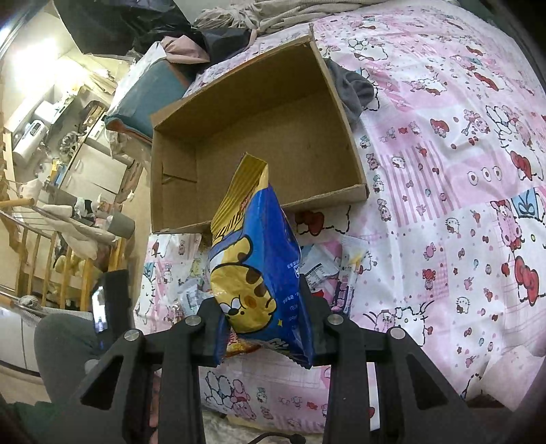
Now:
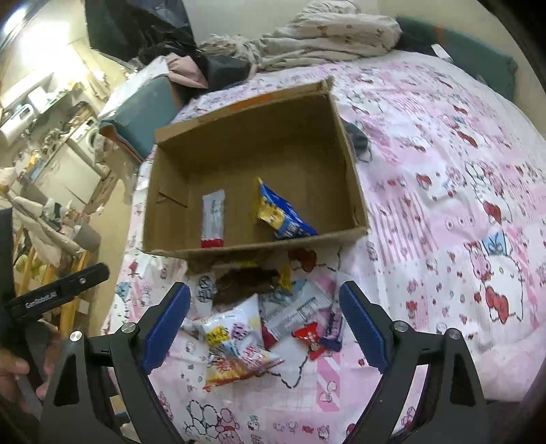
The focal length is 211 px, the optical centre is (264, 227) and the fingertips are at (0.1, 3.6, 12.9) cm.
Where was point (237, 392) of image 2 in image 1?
[246, 364]
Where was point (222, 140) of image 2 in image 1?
[215, 111]
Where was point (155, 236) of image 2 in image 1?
[164, 215]
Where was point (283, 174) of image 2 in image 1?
[282, 135]
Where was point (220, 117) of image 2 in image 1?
[206, 89]
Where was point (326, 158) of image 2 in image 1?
[324, 112]
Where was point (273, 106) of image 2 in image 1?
[255, 67]
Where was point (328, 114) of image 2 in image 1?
[314, 65]
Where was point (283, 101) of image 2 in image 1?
[263, 59]
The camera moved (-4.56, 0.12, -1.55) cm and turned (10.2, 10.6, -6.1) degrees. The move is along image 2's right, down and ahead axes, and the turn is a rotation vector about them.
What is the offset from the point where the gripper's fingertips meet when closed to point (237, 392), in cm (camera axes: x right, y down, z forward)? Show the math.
Same point in image 1: (246, 364)
Lens distortion: large, but it has little effect on this depth
Without the rotation = (246, 364) rotated by (-10.2, -10.6, 6.1) degrees = (180, 428)
Shift in x = 180 - 237 = -57 px
Pixels from centre = 180 - 264 = -84 px
Depth = (focal length * move right - pixels from centre * move ahead) / shift = (211 * (-4.56) - (-84) * (-1.55)) / (-57) = (-962.16 - 130.2) / (-57) = -1092.36 / (-57) = 19.2 cm
Right of the camera ≈ -3.2 cm
Down from the camera ≈ 19.7 cm
From the fingertips = (right, down, depth) - fingertips = (-3.2, 19.7, 19.2) - (0.1, 3.6, 12.9) = (-3.3, 16.1, 6.3) cm
Between the fingers? no
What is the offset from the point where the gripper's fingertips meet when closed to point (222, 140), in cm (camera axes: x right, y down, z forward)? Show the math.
Same point in image 1: (215, 111)
Lens distortion: large, but it has little effect on this depth
Without the rotation = (215, 111) rotated by (-10.2, -10.6, 6.1) degrees = (188, 145)
Shift in x = 188 - 222 = -34 px
Pixels from centre = 188 - 264 = -76 px
Depth = (focal length * move right - pixels from centre * move ahead) / shift = (211 * (-4.56) - (-76) * (-1.55)) / (-34) = (-962.16 - 117.8) / (-34) = -1079.96 / (-34) = 31.8 cm
Right of the camera ≈ -6.8 cm
Down from the camera ≈ -14.1 cm
From the fingertips = (right, down, depth) - fingertips = (-6.8, -14.1, 31.8) - (0.1, 3.6, 12.9) = (-6.9, -17.7, 18.9) cm
Between the fingers? no
